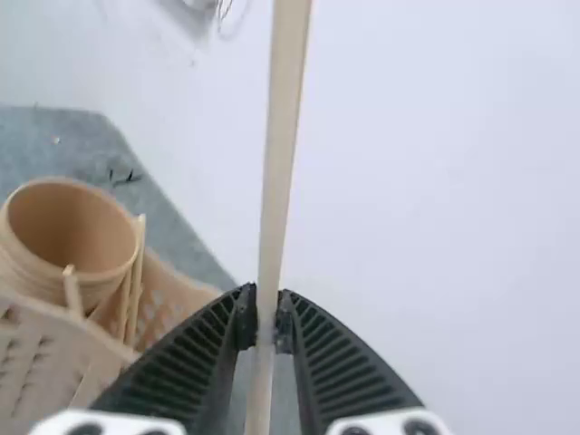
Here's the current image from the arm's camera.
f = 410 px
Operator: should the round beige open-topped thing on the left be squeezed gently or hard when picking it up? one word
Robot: gently
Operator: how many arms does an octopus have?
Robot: eight arms
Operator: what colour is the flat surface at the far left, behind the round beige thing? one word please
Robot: grey
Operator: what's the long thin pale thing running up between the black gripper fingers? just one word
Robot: stick
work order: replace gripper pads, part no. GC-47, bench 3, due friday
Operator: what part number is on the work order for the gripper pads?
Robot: part no. GC-47
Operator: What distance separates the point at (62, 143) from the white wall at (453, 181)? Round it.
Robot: 48cm or so.
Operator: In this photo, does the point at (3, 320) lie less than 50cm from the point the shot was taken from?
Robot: Yep
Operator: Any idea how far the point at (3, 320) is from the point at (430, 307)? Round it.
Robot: 36cm or so.
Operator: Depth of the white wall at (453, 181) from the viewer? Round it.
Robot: It's about 39cm away.
